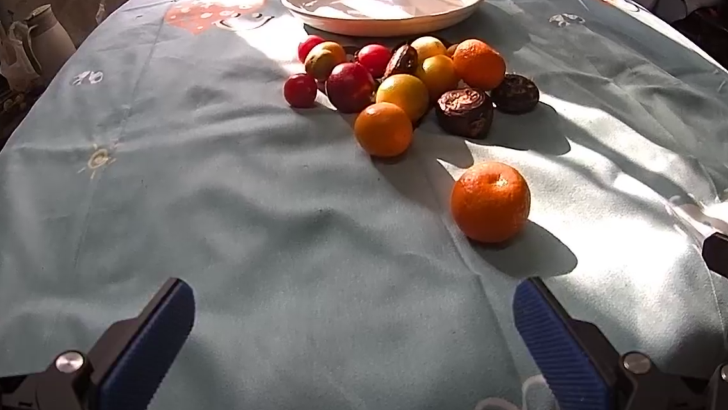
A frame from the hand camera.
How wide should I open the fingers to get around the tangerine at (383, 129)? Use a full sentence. The true width of the tangerine at (383, 129) is 3.9 centimeters.
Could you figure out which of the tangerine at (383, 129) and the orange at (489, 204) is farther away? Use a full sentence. Out of the tangerine at (383, 129) and the orange at (489, 204), the one further from the camera is the tangerine.
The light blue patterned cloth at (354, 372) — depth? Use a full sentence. The light blue patterned cloth at (354, 372) is at a depth of 15.5 centimeters.
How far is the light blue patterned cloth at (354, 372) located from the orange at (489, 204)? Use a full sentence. The actual distance between the light blue patterned cloth at (354, 372) and the orange at (489, 204) is close to 10.7 centimeters.
